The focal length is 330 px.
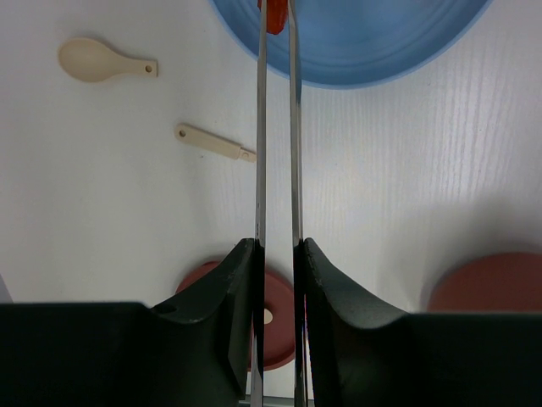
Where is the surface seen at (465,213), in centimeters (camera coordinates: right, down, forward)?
(16.2, 0.8, 28.0)

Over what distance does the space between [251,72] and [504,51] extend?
0.182 m

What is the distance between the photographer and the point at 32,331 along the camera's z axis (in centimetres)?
3.3

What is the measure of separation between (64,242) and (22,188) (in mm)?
67

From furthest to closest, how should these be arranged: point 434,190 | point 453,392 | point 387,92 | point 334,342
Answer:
point 434,190
point 387,92
point 334,342
point 453,392

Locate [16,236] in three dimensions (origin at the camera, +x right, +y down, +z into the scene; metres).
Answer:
(-0.284, 0.035, 0.359)

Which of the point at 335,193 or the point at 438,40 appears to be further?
the point at 335,193

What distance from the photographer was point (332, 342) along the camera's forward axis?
0.208ft

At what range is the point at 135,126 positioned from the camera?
289 mm

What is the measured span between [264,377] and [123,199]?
0.855 ft

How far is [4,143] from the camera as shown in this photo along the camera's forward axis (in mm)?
314

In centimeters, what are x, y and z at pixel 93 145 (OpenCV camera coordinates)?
(-16.7, -5.4, 30.2)

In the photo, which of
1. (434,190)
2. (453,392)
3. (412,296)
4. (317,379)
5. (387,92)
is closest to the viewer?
(453,392)

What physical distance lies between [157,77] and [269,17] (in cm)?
12.7

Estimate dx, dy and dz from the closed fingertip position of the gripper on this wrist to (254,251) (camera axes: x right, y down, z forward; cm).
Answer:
(-0.9, 0.0, -1.6)

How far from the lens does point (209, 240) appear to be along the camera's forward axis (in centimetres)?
32.6

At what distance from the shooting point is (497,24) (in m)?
0.225

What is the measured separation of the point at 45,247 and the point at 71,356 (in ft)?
1.328

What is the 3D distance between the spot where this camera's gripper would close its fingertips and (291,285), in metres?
0.192

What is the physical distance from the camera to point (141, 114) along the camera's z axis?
284 mm

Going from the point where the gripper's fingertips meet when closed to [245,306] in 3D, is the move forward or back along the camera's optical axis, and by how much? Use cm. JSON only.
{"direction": "back", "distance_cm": 4.4}

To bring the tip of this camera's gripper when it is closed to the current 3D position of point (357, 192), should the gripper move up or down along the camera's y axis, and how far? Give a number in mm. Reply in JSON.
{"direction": "up", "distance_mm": 29}

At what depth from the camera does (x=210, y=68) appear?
0.261 m

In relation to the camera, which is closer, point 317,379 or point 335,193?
point 317,379

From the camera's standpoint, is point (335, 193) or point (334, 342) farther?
point (335, 193)

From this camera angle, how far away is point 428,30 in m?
0.222

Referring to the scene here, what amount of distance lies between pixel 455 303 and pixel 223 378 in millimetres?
263
